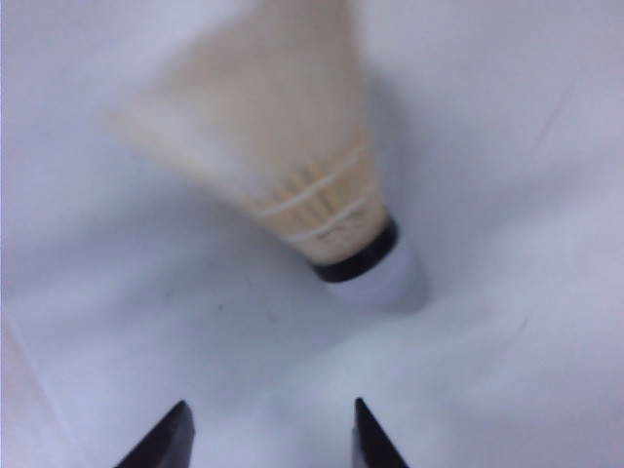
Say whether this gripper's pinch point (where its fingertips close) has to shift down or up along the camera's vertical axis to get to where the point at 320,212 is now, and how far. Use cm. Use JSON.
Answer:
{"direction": "up", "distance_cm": 4.3}

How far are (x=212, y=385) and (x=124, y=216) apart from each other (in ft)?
0.181

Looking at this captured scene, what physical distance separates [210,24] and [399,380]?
12.3 centimetres

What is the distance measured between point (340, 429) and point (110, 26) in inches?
5.36

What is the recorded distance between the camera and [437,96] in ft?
0.472

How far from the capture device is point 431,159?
144mm

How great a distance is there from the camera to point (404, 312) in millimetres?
143

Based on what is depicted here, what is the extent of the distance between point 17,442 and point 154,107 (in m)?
0.100

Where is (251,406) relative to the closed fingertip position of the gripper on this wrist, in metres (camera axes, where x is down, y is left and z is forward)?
(0.015, 0.011, 0.038)

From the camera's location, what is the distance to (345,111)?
5.37 inches

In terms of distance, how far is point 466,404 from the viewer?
147 millimetres

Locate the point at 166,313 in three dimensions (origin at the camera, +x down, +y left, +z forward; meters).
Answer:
(0.023, 0.044, 0.129)

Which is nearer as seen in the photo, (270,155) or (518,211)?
(270,155)

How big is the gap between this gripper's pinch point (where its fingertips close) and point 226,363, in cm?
4.1

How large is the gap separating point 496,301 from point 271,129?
0.305ft

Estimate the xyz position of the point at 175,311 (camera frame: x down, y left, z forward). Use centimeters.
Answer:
(2.3, 4.1, 12.9)

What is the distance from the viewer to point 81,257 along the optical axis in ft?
0.406

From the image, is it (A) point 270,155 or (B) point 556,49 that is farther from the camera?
(B) point 556,49

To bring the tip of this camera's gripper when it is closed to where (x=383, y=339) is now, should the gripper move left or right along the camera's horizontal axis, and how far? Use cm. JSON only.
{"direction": "right", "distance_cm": 3.0}

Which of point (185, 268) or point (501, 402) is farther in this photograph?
point (501, 402)

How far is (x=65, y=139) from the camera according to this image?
0.122 m

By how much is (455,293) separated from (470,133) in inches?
2.09

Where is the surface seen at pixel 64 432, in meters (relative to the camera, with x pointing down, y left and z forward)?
(0.056, 0.071, 0.124)

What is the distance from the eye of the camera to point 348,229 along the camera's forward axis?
0.127 m

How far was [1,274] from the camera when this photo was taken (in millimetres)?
120
